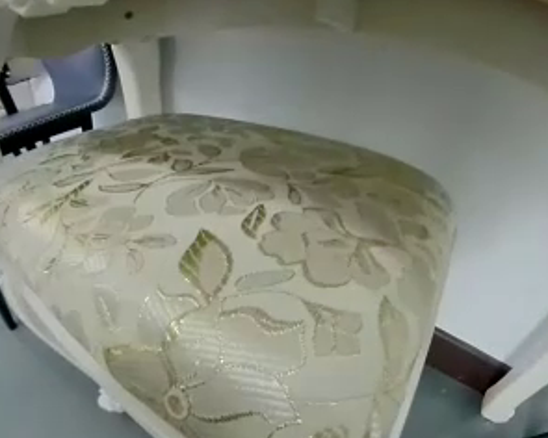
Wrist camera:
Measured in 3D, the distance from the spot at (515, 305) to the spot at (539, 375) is 14.3 centimeters.
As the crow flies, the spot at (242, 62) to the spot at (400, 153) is 33.8 centimeters.
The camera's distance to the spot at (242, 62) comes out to 55.0 centimeters.
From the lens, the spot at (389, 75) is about 43.2 centimeters away.
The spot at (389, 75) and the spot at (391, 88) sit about 2.0 centimeters from each other.
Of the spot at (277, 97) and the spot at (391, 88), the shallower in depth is the spot at (391, 88).
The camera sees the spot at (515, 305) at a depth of 41.1 centimeters.
